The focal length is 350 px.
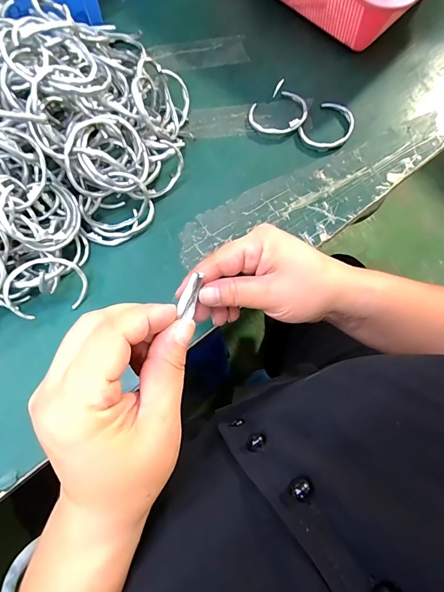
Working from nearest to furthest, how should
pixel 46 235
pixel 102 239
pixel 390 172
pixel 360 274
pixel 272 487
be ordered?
1. pixel 272 487
2. pixel 360 274
3. pixel 46 235
4. pixel 102 239
5. pixel 390 172

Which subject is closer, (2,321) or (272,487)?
(272,487)

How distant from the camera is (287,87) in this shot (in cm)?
42.0

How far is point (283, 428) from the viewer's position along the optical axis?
0.204m

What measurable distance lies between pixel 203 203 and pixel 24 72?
18.6 centimetres

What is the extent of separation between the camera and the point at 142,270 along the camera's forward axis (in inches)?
14.08

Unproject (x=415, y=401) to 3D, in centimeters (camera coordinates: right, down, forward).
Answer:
(10.3, 5.6, 18.7)

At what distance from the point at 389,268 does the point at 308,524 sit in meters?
1.146

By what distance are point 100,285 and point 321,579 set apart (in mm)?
293

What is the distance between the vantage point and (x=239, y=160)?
392mm

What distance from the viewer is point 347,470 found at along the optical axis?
0.168m

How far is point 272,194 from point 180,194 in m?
0.099

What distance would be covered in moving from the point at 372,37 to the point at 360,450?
1.489 ft

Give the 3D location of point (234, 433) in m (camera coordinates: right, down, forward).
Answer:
(0.008, 0.090, 0.232)

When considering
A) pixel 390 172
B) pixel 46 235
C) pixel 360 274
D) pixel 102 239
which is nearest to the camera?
pixel 360 274

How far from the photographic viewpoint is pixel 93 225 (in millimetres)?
356

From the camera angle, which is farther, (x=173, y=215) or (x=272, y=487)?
(x=173, y=215)

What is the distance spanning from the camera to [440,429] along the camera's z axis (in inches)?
6.79

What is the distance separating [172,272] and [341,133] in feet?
0.822

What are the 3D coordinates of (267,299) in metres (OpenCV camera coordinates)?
(0.030, 0.003, 0.239)

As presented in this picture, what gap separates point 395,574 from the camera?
133mm

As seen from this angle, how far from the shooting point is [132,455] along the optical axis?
0.522ft

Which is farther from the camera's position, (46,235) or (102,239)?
(102,239)
